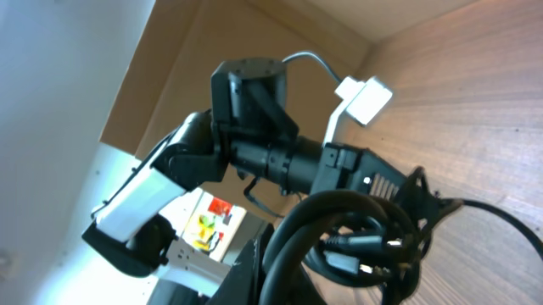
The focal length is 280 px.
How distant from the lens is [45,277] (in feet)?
7.911

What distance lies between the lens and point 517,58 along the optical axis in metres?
0.429

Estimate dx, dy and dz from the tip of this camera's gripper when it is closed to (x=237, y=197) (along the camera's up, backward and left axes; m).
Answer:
(-0.143, -0.975, 0.122)

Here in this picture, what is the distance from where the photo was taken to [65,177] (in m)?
2.270

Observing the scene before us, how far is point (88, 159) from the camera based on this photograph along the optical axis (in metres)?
2.267

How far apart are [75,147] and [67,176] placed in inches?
10.17

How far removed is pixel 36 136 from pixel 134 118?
1.796m

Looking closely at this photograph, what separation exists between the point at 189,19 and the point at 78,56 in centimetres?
168.4

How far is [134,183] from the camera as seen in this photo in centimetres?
34.0

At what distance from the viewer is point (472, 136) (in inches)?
17.31

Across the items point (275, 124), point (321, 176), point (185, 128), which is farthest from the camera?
point (185, 128)

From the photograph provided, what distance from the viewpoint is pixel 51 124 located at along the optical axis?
2173 millimetres

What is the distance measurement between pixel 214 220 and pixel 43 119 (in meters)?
1.587

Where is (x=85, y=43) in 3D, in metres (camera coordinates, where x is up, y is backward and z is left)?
(0.837, -2.097, 1.412)

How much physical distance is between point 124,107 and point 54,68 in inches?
64.93

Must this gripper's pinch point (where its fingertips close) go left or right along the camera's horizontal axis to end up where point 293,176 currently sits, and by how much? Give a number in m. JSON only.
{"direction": "right", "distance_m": 0.025}

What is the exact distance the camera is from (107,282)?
8.098 ft

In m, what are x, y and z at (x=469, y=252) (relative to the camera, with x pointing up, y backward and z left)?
(-0.133, -0.362, -0.267)

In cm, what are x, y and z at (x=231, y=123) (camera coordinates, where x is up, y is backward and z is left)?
(2.9, -27.7, 3.8)

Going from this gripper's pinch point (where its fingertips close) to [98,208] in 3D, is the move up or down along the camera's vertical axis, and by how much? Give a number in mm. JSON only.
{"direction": "down", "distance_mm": 48}

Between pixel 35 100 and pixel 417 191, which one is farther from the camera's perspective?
pixel 35 100

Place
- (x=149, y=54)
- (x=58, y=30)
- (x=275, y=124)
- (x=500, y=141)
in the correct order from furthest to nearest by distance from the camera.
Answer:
(x=58, y=30) > (x=149, y=54) > (x=500, y=141) > (x=275, y=124)

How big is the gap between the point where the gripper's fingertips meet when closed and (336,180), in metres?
0.149

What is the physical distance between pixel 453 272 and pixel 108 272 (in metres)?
2.834

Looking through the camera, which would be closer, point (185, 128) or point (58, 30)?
point (185, 128)

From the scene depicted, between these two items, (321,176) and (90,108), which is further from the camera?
(90,108)

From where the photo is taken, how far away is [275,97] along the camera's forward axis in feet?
0.836
